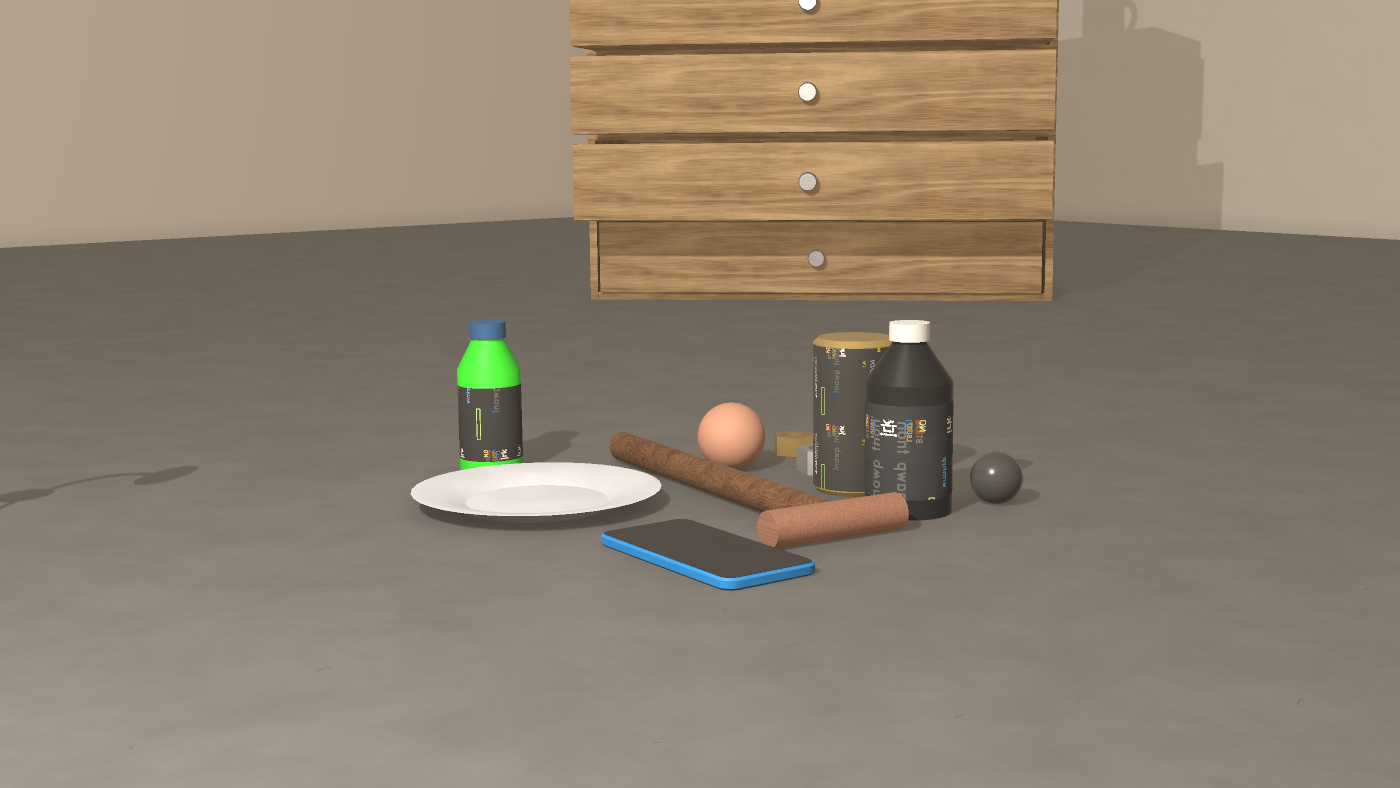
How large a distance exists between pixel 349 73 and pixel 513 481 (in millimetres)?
3338

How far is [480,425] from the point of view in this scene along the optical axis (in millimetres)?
1416

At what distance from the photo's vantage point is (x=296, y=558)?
3.864ft

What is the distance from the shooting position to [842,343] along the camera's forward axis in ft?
4.356

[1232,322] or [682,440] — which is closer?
[682,440]

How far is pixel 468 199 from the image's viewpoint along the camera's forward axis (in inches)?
187.62

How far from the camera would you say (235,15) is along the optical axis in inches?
169.25

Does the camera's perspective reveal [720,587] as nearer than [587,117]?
Yes

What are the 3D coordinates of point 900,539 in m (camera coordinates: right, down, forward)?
(0.141, 0.102, 1.212)

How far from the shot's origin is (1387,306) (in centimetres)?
257.5

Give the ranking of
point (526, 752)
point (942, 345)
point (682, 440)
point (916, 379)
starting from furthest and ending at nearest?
1. point (942, 345)
2. point (682, 440)
3. point (916, 379)
4. point (526, 752)

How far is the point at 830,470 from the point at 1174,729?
0.535 m

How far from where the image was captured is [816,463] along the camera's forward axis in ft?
4.460

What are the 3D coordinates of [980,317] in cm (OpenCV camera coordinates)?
(40.4, -11.0, 249.2)

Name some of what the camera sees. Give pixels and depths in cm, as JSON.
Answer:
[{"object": "nut", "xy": [791, 442], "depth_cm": 150.2}, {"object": "bottle", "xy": [910, 424], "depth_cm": 125.6}]

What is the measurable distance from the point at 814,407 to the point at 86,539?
1.804 feet

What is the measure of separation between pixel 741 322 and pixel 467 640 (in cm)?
150.4

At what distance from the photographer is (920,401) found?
125.3 cm
